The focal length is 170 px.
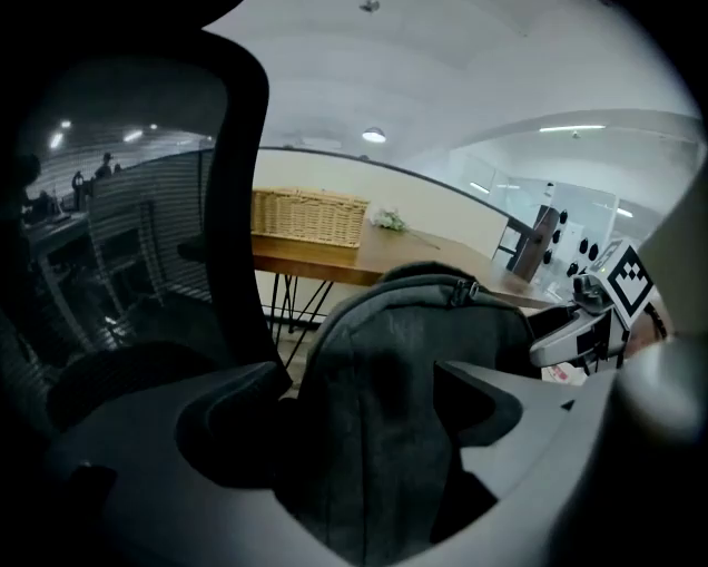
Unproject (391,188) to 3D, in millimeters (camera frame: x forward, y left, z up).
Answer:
(729, -176, 451)

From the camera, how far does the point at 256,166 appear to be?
642mm

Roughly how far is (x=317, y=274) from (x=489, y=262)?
68.7cm

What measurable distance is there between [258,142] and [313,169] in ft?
2.17

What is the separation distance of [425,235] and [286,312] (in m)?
0.94

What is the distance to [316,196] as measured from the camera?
0.28 metres

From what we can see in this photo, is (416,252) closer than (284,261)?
No

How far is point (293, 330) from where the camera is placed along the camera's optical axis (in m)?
1.06

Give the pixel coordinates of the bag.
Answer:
(387, 365)

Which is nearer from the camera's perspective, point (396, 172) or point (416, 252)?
point (416, 252)

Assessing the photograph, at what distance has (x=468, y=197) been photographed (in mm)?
744

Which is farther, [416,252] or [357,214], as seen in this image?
[416,252]

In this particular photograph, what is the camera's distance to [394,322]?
154mm

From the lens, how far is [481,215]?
2.585 feet

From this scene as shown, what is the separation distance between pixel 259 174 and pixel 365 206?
70.3 cm

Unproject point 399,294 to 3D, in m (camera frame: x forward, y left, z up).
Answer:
(0.160, -0.044, -0.011)

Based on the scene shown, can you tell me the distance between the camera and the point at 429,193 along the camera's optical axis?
739mm

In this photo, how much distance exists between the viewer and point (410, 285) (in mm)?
169
